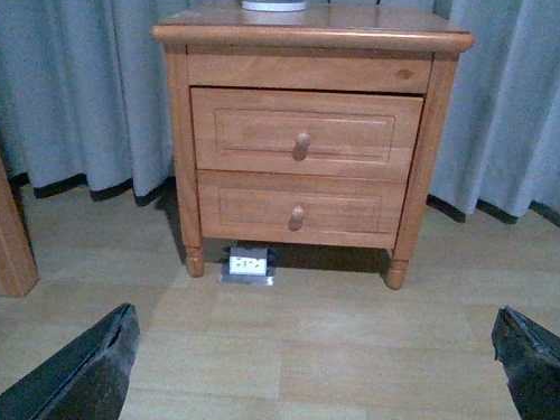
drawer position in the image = (253, 132)
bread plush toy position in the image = not in this picture
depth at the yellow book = not found
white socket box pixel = (249, 264)
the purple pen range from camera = not in frame
